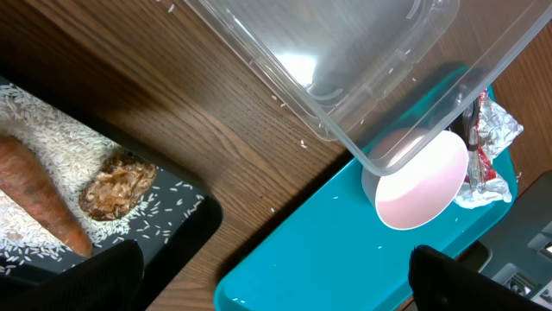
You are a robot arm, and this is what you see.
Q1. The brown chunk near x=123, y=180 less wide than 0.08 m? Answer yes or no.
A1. Yes

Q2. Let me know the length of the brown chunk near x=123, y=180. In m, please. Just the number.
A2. 0.063

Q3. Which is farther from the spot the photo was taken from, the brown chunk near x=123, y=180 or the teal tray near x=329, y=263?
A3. teal tray

